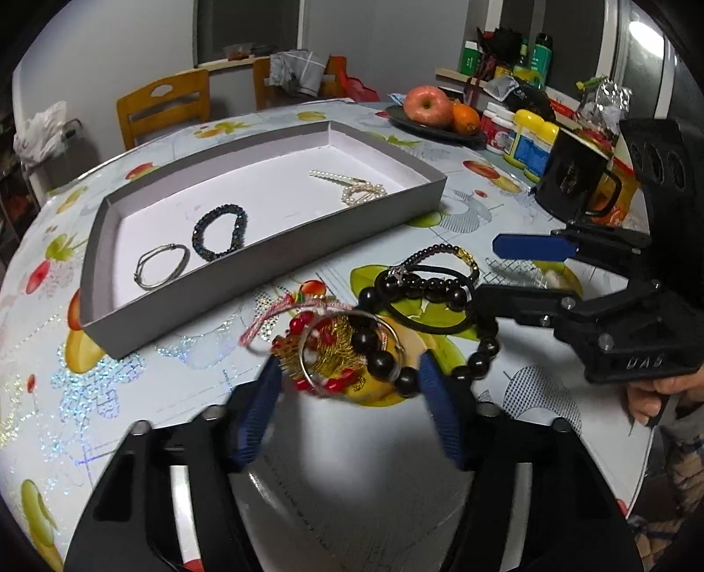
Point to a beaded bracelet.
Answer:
(219, 232)

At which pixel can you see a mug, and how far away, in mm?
[572, 180], 236 mm

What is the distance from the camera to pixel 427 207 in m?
0.228

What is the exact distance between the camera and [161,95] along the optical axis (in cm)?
65.8

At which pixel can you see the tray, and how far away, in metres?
(263, 260), 0.151 metres

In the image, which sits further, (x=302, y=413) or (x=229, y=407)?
(x=302, y=413)

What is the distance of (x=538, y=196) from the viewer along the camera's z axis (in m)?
0.293

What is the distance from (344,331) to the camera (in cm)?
14.1

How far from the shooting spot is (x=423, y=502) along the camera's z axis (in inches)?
3.62

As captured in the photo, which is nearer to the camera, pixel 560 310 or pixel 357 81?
pixel 560 310

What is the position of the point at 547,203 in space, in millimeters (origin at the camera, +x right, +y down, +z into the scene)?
(262, -118, 282)

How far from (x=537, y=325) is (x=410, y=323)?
2.84 inches

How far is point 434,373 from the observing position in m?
0.100

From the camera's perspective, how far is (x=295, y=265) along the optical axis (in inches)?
6.86

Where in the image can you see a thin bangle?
(161, 266)

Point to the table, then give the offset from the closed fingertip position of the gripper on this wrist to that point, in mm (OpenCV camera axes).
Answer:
[484, 211], offset (141, -120, 126)

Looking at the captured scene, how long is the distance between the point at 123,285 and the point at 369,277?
189 millimetres

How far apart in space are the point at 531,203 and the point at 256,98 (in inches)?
44.57

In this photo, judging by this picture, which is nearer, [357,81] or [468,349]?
[468,349]

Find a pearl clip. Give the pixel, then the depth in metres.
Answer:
[336, 177], 0.252 metres

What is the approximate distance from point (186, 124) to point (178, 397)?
1.163 m

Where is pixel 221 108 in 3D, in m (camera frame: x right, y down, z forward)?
(-0.606, -0.842, 0.936)

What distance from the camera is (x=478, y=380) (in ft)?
0.441
